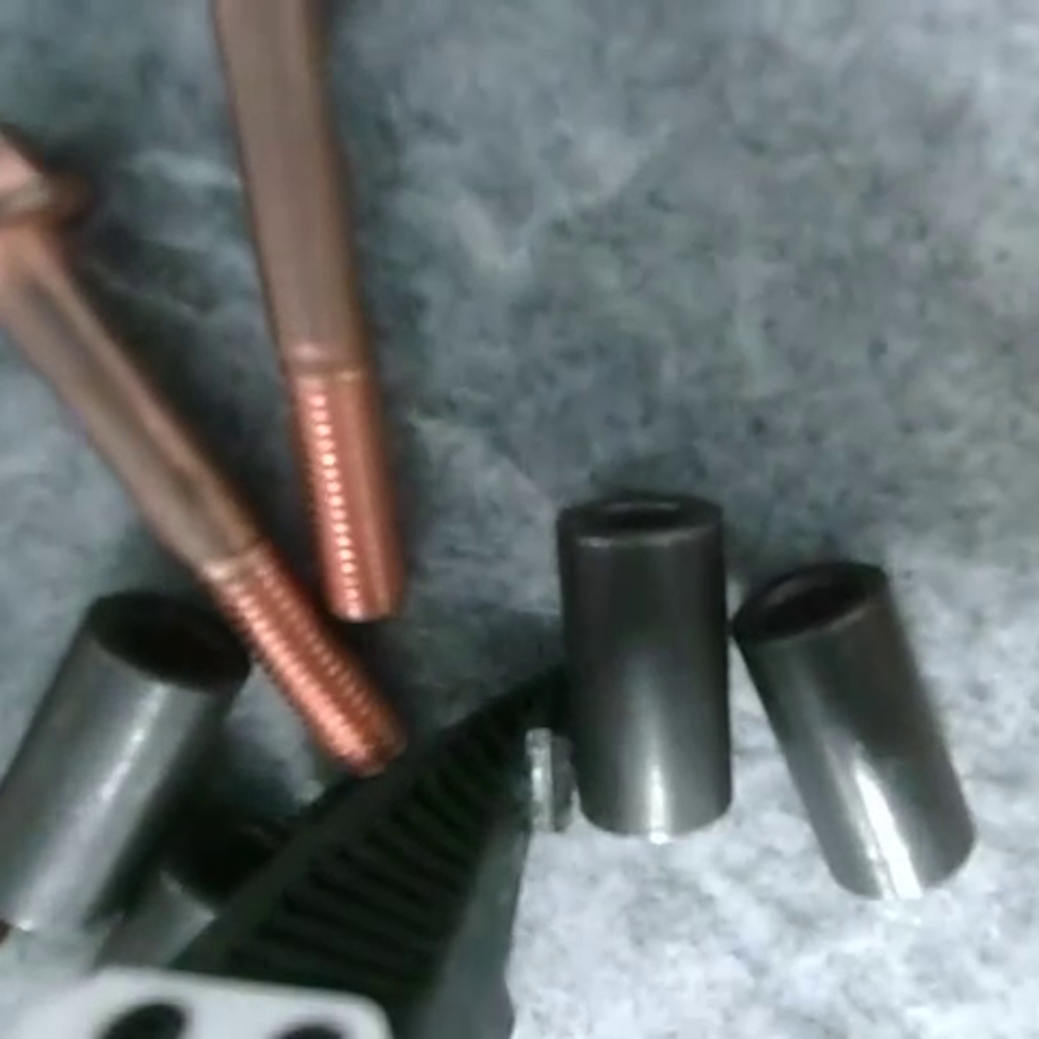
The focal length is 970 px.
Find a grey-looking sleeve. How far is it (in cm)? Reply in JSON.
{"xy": [109, 758], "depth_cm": 9.3}
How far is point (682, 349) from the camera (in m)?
0.092
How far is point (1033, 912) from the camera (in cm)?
11.5
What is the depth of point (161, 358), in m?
0.091
